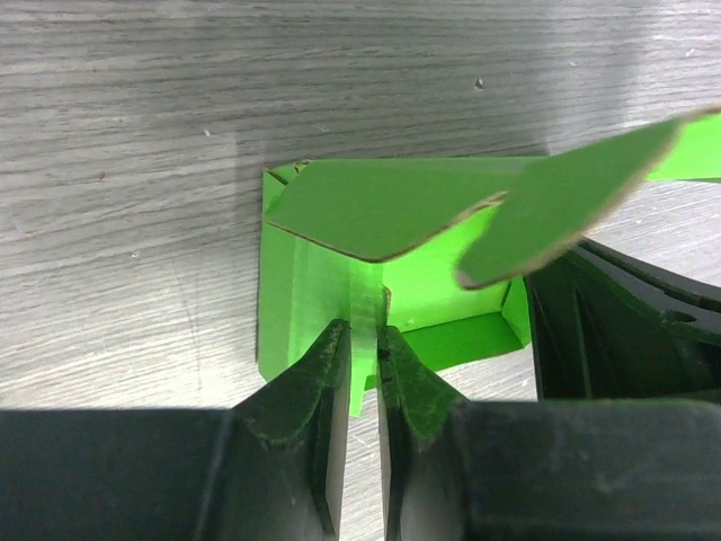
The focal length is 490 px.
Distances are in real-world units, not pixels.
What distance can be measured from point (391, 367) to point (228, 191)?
82 millimetres

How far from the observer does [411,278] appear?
0.196 metres

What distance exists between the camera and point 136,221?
143 millimetres

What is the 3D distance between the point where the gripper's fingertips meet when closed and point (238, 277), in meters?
0.049

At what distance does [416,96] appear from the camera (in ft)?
0.539

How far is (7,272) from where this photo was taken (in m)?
0.134

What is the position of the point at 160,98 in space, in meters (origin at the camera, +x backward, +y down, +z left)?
(-0.130, -0.046, 0.053)

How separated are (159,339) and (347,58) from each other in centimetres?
11.0

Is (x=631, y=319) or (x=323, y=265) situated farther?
(x=631, y=319)

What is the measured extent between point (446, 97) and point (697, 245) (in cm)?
23.8

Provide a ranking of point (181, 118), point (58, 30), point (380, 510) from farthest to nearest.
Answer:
point (380, 510) → point (181, 118) → point (58, 30)

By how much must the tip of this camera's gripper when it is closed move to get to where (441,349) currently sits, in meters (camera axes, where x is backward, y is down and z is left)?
(-0.060, 0.015, -0.034)

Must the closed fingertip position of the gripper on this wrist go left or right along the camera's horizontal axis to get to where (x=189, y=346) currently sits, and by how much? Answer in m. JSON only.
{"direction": "left", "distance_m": 0.060}

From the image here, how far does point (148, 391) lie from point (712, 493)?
0.176m

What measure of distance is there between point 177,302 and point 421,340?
10.1 centimetres

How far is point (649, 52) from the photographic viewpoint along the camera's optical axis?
0.203m

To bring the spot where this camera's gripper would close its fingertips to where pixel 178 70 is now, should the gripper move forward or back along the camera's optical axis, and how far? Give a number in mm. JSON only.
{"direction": "back", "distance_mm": 21}

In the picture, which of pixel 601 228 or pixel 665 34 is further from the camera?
pixel 601 228

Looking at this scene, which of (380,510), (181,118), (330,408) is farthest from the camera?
(380,510)

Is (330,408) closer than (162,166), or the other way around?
(330,408)

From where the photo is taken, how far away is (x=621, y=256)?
0.190 metres

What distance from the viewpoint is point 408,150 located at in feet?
0.566

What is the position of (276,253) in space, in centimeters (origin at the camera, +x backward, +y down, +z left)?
(-15.3, -0.5, 2.6)

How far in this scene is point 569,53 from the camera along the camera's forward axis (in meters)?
0.184

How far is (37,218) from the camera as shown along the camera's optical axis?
0.428ft

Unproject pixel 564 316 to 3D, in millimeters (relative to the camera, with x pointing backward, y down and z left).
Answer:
(-194, 18, -82)

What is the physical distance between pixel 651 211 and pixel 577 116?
9.7cm
